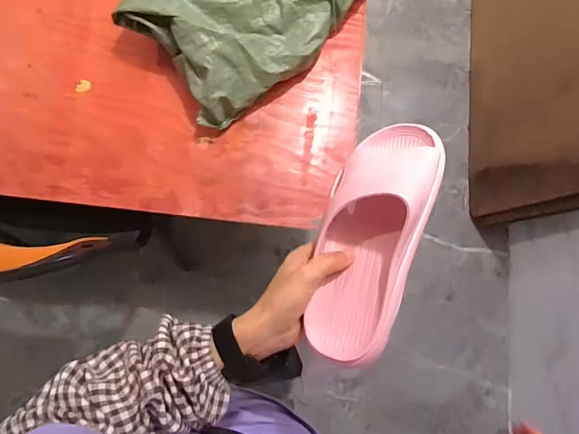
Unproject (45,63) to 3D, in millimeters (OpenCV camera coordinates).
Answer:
(-564, -355, 940)

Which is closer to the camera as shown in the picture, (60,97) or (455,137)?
(60,97)

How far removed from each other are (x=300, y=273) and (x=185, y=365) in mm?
131

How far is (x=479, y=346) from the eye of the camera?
4.718 feet

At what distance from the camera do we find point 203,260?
1339 mm

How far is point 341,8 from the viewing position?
943 mm

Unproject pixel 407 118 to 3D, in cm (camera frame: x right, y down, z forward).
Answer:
(42.4, -35.6, 150.0)

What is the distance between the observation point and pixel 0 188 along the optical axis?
0.855 meters

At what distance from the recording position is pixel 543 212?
1.243 metres

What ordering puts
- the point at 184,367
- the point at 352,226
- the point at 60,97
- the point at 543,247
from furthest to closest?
the point at 543,247 > the point at 60,97 > the point at 352,226 > the point at 184,367

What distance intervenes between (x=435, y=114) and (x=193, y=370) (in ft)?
4.485

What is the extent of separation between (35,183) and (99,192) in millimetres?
128

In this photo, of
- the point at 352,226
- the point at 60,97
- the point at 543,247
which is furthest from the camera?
the point at 543,247

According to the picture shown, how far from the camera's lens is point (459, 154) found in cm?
153.6

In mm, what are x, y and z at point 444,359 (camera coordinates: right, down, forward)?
(505, 467, 1360)

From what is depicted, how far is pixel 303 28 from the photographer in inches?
36.14

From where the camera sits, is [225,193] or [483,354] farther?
[483,354]

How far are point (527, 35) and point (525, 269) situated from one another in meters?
0.712

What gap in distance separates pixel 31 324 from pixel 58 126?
763mm

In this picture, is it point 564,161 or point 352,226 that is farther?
point 564,161

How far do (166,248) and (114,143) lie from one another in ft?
1.452

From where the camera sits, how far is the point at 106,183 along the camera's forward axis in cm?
92.6

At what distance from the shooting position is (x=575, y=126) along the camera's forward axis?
1.046 metres
